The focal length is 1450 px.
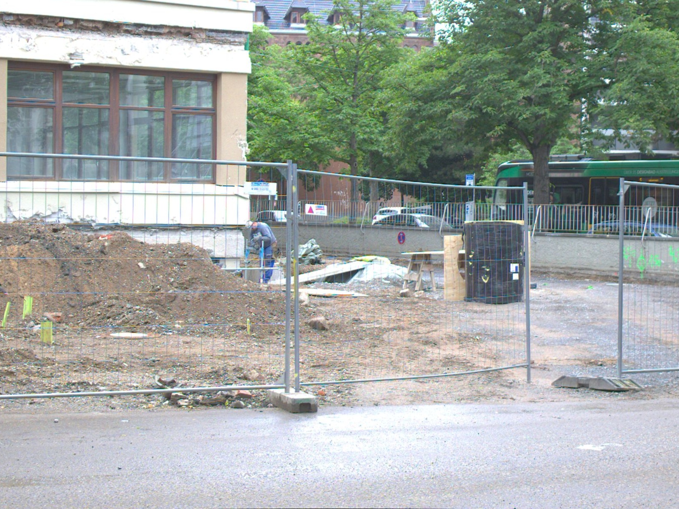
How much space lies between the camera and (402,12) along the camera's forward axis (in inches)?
2085

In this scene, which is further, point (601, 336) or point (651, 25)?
point (651, 25)

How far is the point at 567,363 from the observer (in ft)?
54.9

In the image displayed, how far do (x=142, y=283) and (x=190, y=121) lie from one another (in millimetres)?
12929

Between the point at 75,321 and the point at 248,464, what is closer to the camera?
the point at 248,464

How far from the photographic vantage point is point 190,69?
108ft

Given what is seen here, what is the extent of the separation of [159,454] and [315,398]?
229 cm

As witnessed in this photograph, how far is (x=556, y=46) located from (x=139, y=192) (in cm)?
1548

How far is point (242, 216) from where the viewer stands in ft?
110

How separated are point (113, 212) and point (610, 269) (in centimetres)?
1274

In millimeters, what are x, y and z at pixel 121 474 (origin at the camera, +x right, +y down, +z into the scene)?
(-1340, 1344, 8926)

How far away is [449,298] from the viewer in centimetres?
2764

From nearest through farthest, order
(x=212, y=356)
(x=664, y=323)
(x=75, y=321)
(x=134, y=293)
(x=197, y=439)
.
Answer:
(x=197, y=439)
(x=212, y=356)
(x=75, y=321)
(x=134, y=293)
(x=664, y=323)

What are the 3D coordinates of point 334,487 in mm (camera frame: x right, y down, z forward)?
(-28, 1379, 8676)

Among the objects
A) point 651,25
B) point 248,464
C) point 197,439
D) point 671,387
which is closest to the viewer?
point 248,464

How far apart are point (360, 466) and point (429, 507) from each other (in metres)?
1.50

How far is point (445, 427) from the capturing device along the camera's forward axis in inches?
438

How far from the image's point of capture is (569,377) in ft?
51.2

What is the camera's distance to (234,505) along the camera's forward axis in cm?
802

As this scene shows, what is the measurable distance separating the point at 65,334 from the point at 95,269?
401cm

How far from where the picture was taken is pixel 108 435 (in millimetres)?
10461

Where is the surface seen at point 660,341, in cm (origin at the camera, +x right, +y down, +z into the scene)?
(426, 115, 1936)

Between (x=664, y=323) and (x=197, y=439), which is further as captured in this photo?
(x=664, y=323)
